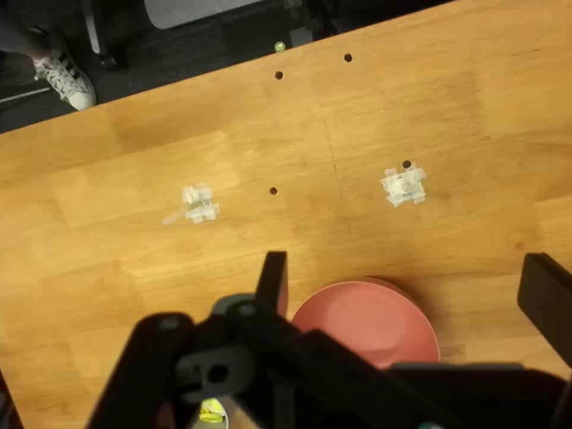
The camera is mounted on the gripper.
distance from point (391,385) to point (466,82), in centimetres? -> 43.0 cm
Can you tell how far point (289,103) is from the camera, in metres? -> 0.499 m
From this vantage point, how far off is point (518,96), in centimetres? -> 42.6 cm
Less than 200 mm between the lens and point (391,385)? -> yep
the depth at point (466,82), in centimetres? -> 43.8 cm
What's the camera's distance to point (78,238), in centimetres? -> 62.8 cm
